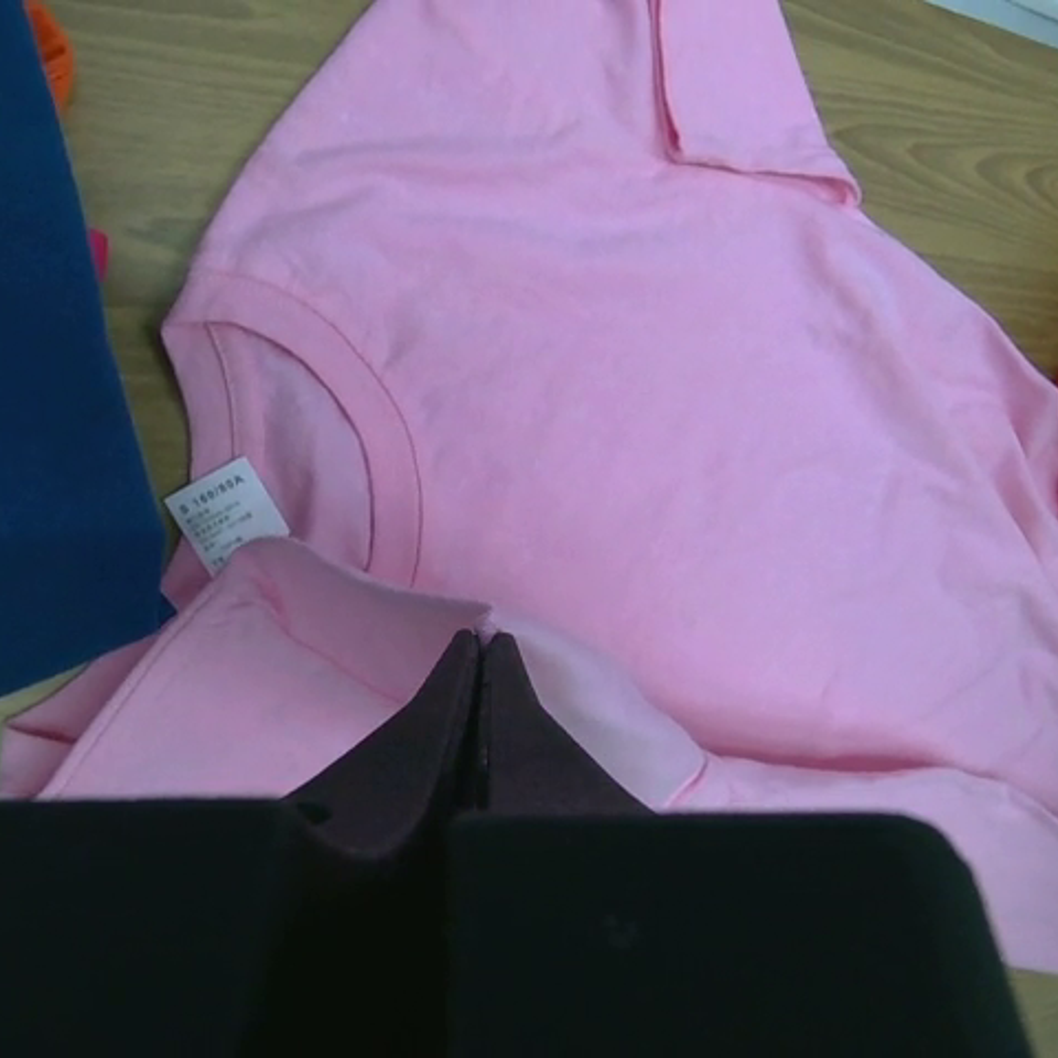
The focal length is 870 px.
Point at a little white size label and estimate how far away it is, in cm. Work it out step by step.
Position in the image: (221, 512)
Opposite edges: (188, 538), (266, 493)
Span in the image = √((266 - 188)² + (538 - 493)²) = 90 px
Actual span ≈ 3.0 cm
Distance = focal length × actual span / span in the image = 870 × 3.0 / 90 = 29.0 cm
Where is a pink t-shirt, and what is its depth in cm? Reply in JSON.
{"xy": [554, 331], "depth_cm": 33.3}
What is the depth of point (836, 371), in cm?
39.4
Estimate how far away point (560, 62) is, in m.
0.316
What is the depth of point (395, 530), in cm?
31.9
